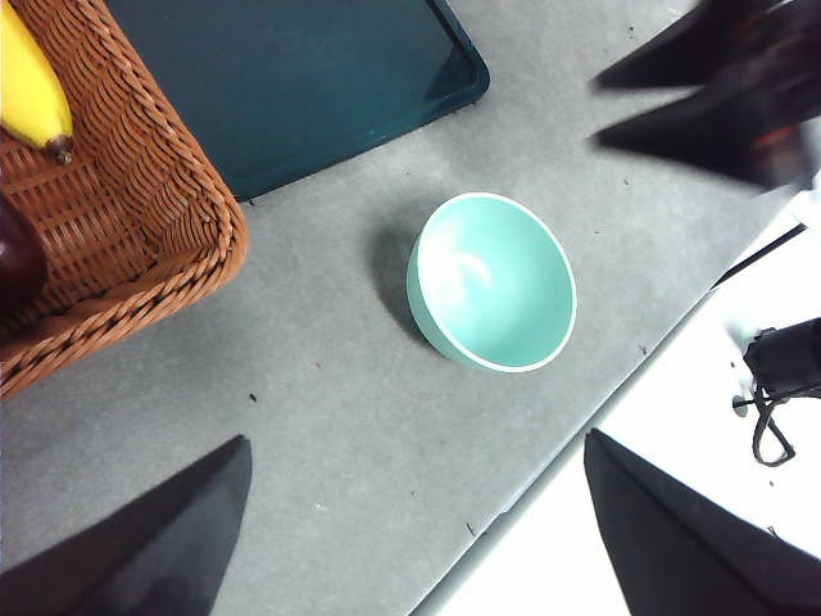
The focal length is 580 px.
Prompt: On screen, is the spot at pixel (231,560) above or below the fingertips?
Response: Below.

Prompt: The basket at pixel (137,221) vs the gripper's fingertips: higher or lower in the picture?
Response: Higher.

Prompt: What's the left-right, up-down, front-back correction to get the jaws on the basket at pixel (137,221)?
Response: Left: 15.6 centimeters / up: 0.4 centimeters / forward: 21.2 centimeters.

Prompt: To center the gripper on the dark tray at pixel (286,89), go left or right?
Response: Left.

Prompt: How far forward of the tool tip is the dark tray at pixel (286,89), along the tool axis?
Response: 32.2 centimeters.

